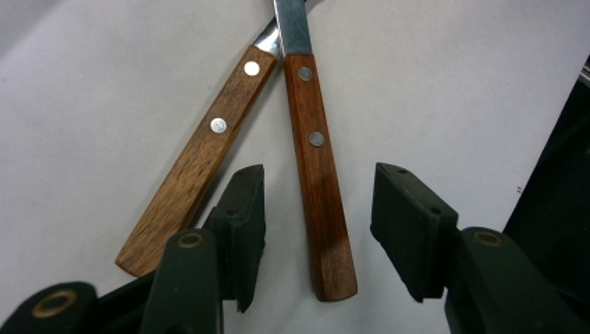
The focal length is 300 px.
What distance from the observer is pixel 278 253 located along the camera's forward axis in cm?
12.2

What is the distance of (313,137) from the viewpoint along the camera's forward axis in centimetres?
11.9

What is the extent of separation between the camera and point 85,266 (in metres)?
0.11

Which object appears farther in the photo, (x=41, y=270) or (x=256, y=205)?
(x=41, y=270)

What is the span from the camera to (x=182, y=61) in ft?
0.43

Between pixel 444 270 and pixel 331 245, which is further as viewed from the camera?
pixel 331 245

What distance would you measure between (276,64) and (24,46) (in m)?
0.10

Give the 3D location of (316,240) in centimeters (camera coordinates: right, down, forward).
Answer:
(0.8, 2.7, 11.4)

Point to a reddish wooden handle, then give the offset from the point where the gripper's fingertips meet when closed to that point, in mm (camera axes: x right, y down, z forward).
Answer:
(316,188), offset (-1, 1, 3)

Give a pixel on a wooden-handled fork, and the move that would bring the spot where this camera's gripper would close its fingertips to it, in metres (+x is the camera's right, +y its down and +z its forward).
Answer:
(202, 157), offset (-0.044, -0.011, 0.000)

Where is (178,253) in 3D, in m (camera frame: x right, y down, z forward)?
(-0.024, 0.018, 0.063)

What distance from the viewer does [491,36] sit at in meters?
0.16

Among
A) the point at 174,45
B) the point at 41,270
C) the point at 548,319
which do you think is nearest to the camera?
the point at 548,319

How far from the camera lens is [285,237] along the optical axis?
0.405 feet

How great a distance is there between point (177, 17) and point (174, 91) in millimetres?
35

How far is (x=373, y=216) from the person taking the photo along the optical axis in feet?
0.36

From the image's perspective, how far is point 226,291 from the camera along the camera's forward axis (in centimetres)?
7.2

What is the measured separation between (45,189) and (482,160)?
186mm

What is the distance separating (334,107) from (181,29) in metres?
0.08
